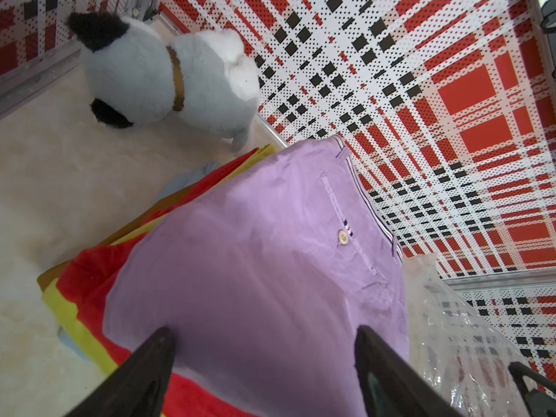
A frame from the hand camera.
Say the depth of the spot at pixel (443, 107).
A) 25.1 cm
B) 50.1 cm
B
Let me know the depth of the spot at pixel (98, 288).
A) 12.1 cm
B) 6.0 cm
A
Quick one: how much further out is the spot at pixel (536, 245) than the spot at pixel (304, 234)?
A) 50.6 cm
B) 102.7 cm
A
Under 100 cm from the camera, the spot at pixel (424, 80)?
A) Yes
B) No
A
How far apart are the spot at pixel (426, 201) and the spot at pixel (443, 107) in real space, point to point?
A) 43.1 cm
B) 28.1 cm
B
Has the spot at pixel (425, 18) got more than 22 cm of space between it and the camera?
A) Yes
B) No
A
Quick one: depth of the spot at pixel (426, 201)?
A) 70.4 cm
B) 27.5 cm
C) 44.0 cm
A
